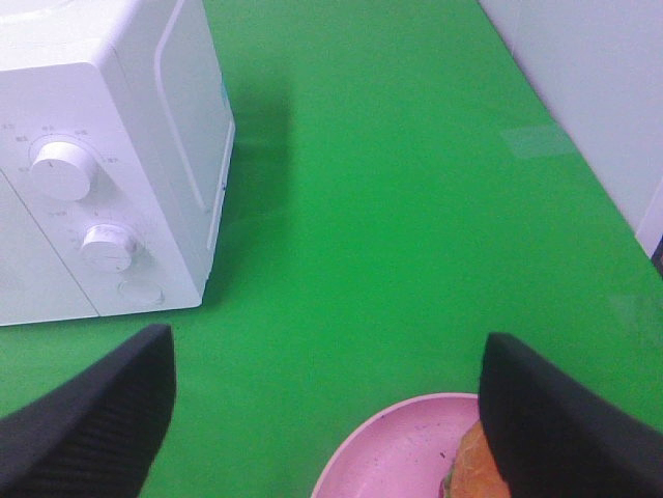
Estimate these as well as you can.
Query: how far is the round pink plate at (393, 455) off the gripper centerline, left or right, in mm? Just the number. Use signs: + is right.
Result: 47
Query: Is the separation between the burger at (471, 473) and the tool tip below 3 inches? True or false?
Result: false
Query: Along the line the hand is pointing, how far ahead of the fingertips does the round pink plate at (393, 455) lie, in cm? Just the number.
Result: 18
